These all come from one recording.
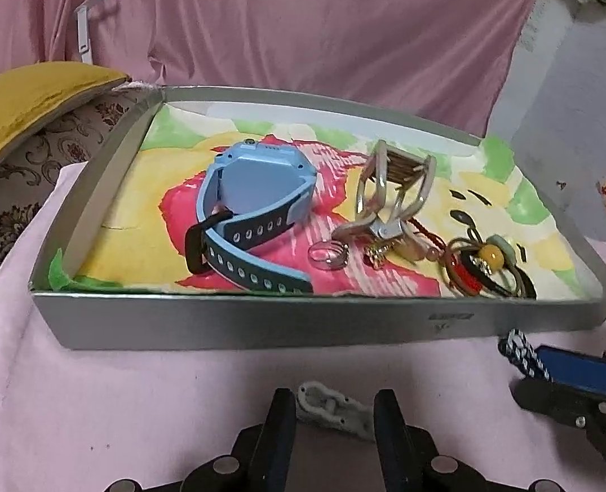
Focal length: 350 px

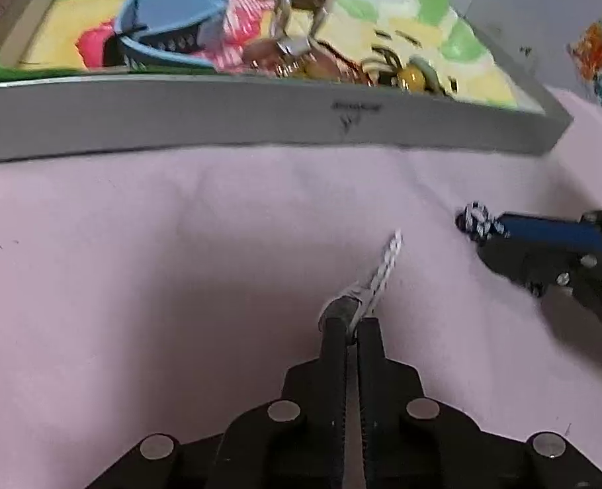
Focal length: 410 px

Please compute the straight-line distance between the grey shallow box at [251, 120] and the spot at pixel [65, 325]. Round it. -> They're about 10 centimeters apart.
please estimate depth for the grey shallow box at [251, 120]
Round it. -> It's 16 centimeters away.
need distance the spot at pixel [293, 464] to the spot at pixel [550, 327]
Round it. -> Close to 14 centimeters.
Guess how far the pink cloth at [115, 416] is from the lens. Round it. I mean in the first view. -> It's about 10 centimeters away.
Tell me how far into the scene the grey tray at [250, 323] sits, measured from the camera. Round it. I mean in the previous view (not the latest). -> That's 12 centimeters.
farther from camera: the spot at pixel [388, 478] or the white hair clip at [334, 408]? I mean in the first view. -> Probably the white hair clip at [334, 408].
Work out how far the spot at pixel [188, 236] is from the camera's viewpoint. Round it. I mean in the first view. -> I'd say 13 centimeters.
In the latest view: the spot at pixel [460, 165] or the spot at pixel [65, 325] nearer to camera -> The nearer one is the spot at pixel [65, 325].
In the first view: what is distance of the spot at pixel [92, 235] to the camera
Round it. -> I'd estimate 15 centimeters.
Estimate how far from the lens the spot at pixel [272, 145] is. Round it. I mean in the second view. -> 18 centimeters.
